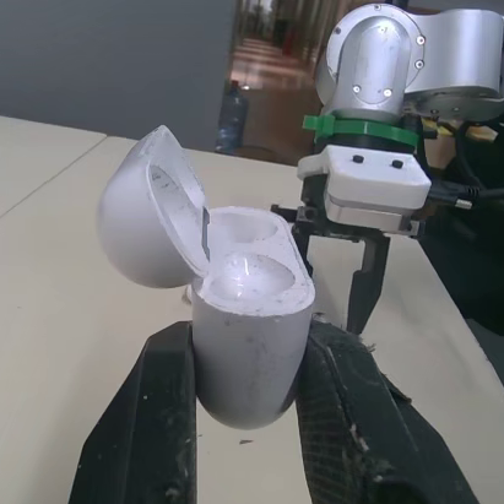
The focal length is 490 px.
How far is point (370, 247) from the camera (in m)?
0.285
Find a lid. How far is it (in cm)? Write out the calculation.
Pixel: (151, 205)
Endpoints: (124, 160), (184, 283)
Apparent size = √((184 - 124)² + (283 - 160)²) = 137 px
Actual size ≈ 2.2 cm
Depth = focal length × actual size / apparent size = 490 × 2.2 / 137 = 7.9 cm
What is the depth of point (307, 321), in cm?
7.7
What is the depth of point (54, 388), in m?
0.246
